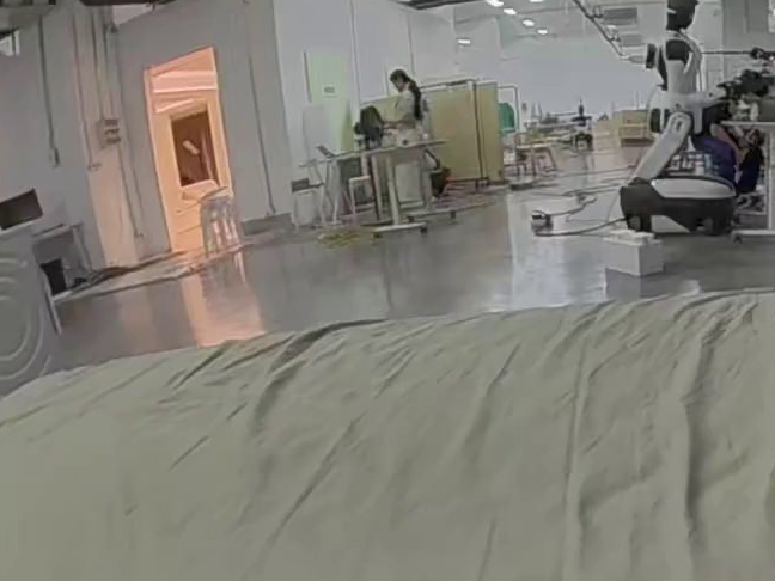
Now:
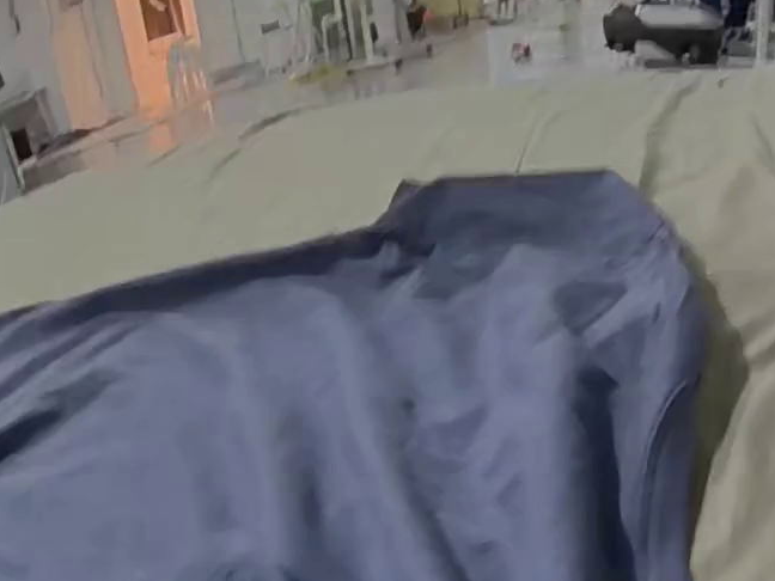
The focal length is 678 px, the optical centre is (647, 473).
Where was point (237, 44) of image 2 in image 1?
[268, 197]
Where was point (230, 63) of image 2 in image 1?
[260, 215]
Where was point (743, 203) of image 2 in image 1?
out of view
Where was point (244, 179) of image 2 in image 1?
[296, 422]
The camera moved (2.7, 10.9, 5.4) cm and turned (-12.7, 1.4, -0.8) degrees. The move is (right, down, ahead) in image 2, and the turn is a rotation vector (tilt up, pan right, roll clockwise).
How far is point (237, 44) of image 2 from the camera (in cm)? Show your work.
In image 1: (268, 197)
Lens distortion: too large to triangulate
Depth ≈ 512.7 cm
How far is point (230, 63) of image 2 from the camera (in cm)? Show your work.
In image 1: (260, 215)
Lens distortion: too large to triangulate
Depth ≈ 523.3 cm
